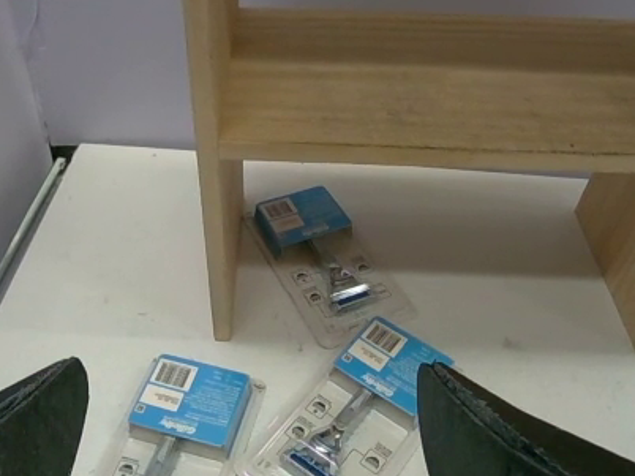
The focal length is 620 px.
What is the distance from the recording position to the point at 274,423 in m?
0.496

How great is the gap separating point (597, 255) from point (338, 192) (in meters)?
0.280

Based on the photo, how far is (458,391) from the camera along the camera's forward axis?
120mm

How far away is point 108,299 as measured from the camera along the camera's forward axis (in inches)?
22.86

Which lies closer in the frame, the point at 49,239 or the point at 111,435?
the point at 111,435

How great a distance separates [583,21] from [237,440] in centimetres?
45.7

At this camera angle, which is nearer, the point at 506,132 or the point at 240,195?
the point at 506,132

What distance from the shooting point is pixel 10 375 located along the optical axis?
0.511 meters

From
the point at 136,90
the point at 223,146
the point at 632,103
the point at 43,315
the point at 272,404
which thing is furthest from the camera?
the point at 136,90

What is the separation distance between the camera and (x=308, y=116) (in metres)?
0.436

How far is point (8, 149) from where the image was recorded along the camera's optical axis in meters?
0.664

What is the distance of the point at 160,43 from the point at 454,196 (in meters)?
0.363

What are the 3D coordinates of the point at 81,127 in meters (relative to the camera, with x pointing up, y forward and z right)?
(0.134, 0.751, -0.287)

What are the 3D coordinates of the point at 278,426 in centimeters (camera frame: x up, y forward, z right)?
(-15.3, 49.3, -3.1)

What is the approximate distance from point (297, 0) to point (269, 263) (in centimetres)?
25.8

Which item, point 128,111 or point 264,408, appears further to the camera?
point 128,111

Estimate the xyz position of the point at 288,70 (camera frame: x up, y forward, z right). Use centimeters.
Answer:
(12.5, 47.9, -2.3)

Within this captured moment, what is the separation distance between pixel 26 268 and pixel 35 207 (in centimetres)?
11.2

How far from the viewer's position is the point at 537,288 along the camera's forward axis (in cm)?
62.6

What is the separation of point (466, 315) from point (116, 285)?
1.113 ft

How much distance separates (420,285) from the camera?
0.619m

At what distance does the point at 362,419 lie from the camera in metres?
0.501

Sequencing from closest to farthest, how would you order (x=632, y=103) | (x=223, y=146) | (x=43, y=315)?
(x=223, y=146)
(x=632, y=103)
(x=43, y=315)
